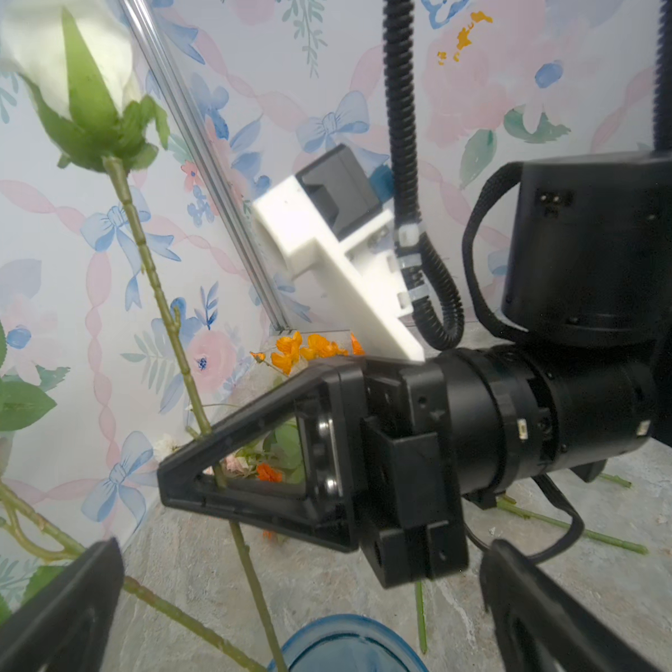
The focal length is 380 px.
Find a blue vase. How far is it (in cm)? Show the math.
Location: (344, 642)
Opposite edges: (286, 643), (405, 643)
Apparent size = 405 - 286 = 119 px
Physical size ≈ 6.6 cm
Depth = focal length * physical size / apparent size = 380 * 6.6 / 119 = 21.1 cm
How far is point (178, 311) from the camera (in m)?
0.751
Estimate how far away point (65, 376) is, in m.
0.574
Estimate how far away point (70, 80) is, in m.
0.113
